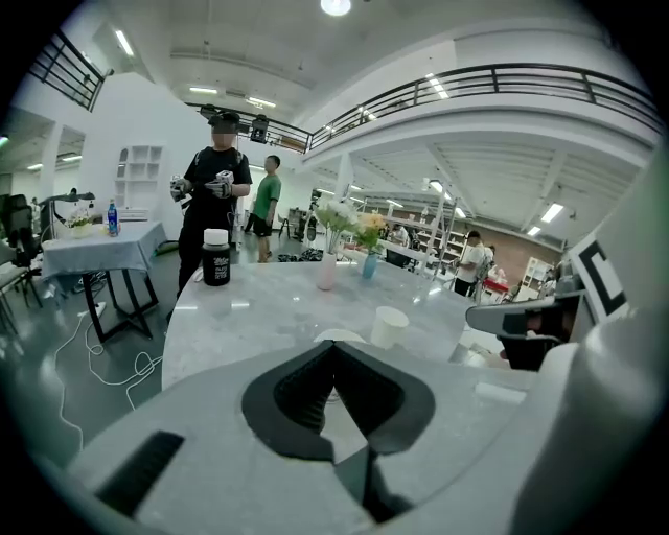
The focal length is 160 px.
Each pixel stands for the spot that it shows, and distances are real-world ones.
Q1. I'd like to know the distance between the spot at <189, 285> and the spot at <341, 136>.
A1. 3.87 m

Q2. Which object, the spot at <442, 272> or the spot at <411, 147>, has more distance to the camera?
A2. I think the spot at <442, 272>.

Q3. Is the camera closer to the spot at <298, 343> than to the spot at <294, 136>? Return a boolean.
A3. true

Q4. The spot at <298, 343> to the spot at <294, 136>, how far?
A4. Around 6.01 m.

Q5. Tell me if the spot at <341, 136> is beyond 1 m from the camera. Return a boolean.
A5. true

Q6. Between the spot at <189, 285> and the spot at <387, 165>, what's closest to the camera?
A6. The nearer one is the spot at <189, 285>.

